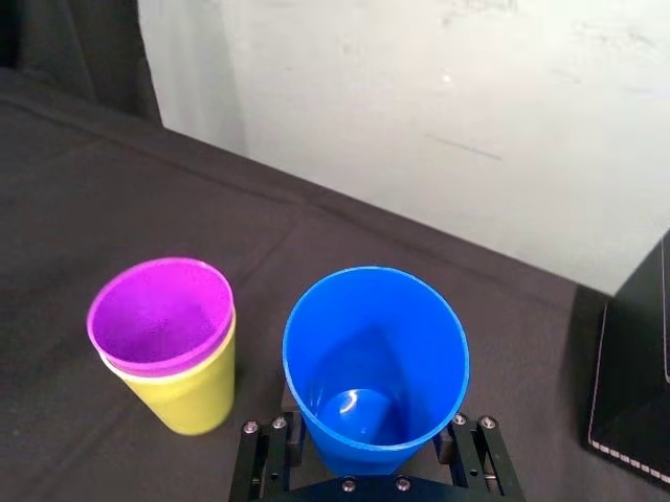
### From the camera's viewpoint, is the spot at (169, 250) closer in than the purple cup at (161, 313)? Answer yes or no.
no

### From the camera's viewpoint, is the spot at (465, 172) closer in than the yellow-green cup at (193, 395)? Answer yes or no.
no

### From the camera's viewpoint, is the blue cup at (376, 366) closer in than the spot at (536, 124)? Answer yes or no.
yes

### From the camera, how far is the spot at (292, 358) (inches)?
approximately 6.1 inches

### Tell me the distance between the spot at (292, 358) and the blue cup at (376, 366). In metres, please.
approximately 0.048 metres

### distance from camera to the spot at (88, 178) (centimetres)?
approximately 41.0 centimetres

